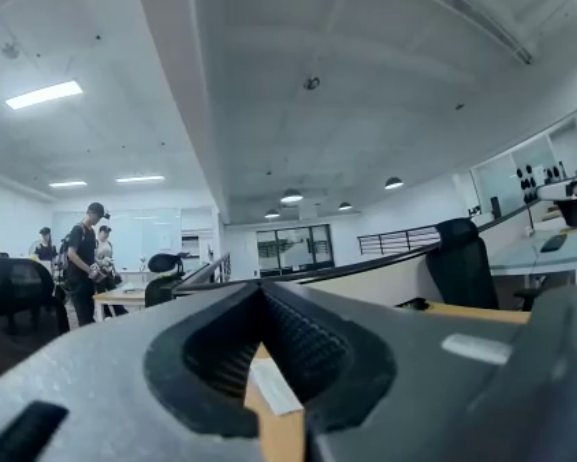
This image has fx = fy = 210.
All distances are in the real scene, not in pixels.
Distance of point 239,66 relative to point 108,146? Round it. about 3.8 metres
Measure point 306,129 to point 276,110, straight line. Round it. about 1.0 metres
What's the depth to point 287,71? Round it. about 2.4 metres
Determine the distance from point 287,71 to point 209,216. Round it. about 4.2 metres
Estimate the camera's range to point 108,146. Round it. about 3.4 metres
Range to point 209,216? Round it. about 5.4 metres
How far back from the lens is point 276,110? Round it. about 3.3 metres
